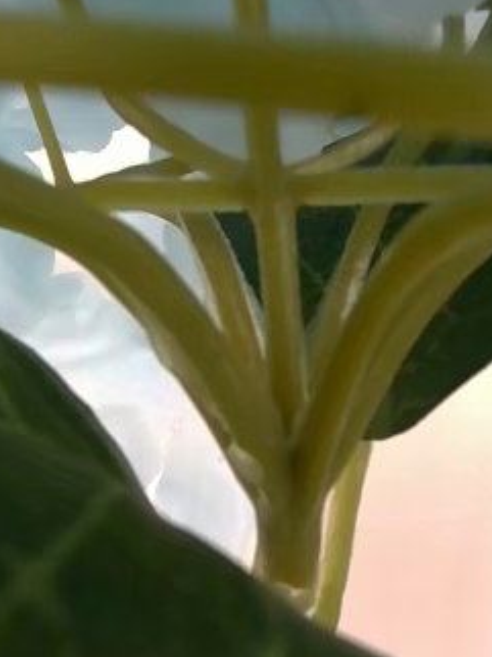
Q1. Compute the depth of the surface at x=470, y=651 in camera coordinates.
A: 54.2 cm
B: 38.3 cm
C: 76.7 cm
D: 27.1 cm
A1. B

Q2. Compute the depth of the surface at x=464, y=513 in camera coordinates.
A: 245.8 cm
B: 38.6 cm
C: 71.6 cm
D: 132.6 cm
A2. B

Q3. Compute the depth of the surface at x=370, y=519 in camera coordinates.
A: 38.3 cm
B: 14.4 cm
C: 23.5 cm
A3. A

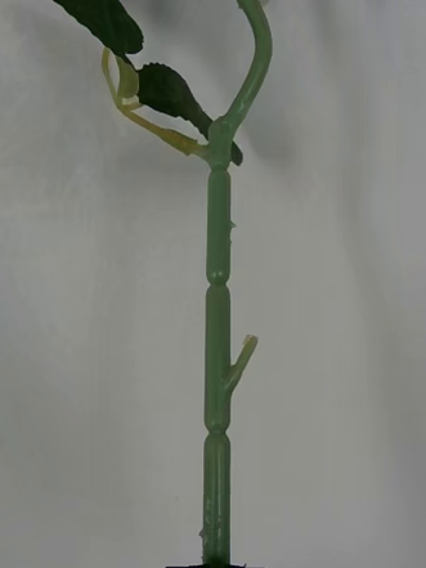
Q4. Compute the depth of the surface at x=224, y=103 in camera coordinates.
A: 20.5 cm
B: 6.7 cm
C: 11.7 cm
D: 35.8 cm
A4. A

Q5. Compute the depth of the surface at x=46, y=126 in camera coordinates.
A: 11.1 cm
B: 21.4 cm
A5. B

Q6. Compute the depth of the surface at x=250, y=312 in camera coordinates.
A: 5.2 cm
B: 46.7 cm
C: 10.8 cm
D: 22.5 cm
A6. D

